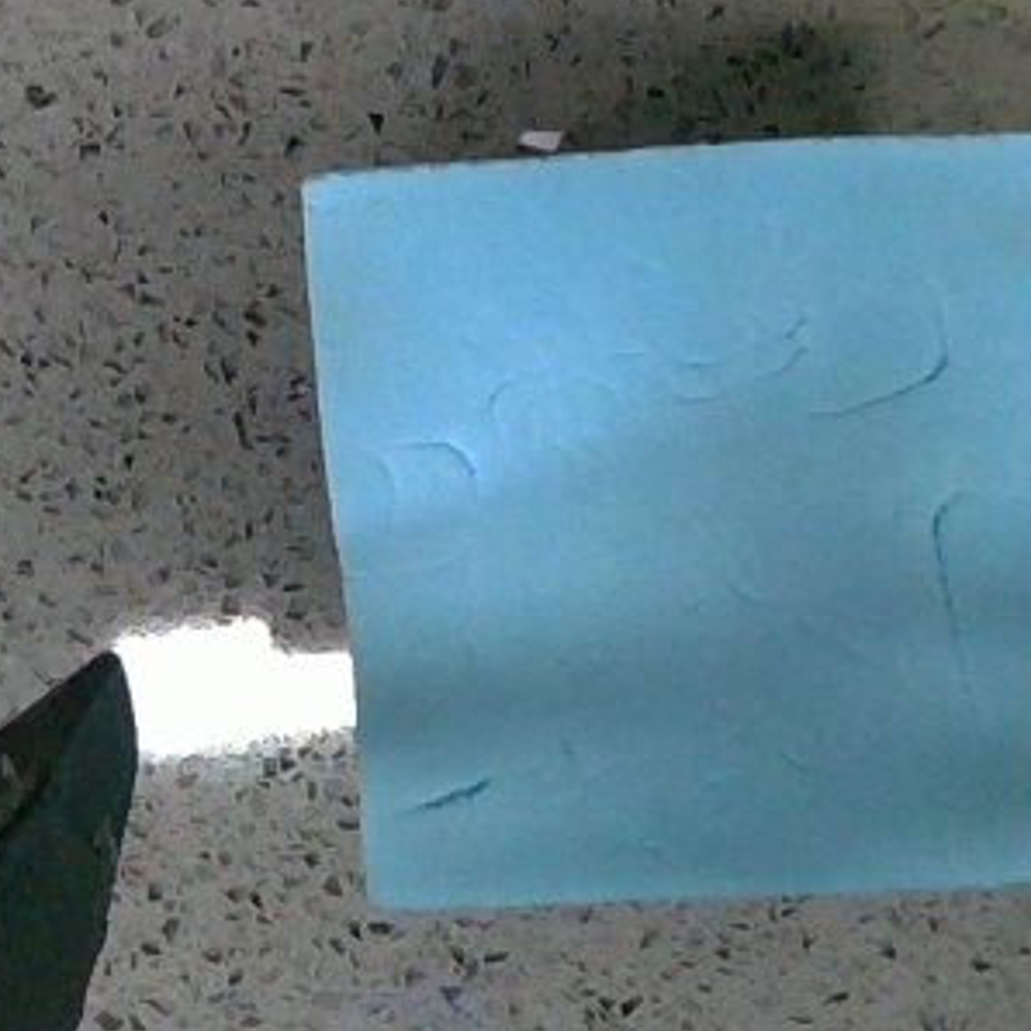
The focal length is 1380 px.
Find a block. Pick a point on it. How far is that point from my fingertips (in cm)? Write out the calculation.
Where the fingertips would meet: at (670, 693), depth: about 10.0 cm
Block: at (686, 420), depth: about 10.6 cm
Ahead = object depth - fingertip depth = 10.6 - 10.0 = 0.6 cm
Right of the fingertips: about 0.2 cm
Down from the fingertips: about -2.0 cm
Total distance = sqrt(ahead^2 + right^2 + down^2) = sqrt(0.6^2 + 0.2^2 + (-2.0)^2) = 2.1 cm
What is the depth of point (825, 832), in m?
0.109
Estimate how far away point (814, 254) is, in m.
0.104
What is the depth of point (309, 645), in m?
0.166
